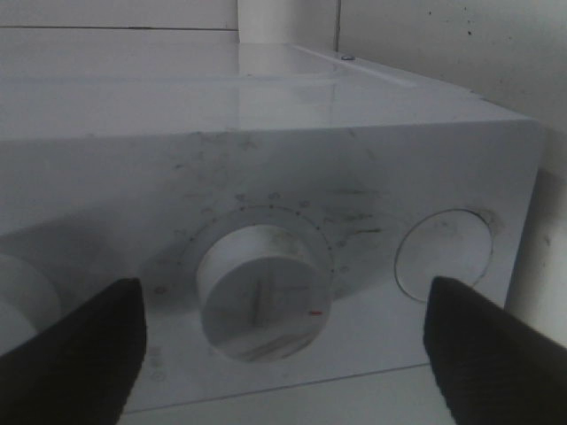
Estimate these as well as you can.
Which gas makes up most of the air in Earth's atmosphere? Nitrogen makes up most of the air in Earth's atmosphere.
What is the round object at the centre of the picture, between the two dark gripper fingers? A round control knob
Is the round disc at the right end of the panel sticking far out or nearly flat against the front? It is nearly flat against the front of the panel.
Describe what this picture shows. A dim, greyish close-up shows the front of a pale, box-shaped appliance with round controls, and two blurry dark gripper fingers reach in from the bottom corners.
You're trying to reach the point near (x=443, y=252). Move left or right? Right.
